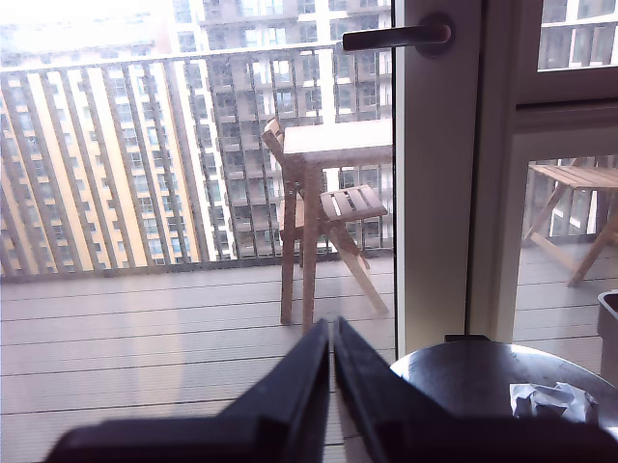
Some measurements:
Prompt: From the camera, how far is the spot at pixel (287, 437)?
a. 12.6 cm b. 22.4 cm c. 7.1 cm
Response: c

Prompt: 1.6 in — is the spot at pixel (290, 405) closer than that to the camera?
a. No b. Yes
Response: a

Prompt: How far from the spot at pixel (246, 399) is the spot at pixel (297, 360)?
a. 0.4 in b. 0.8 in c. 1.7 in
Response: b

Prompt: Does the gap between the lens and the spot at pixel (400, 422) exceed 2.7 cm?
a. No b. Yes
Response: b

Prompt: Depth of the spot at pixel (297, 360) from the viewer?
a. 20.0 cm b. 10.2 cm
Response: b

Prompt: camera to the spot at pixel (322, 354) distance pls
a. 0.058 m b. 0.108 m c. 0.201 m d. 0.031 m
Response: b

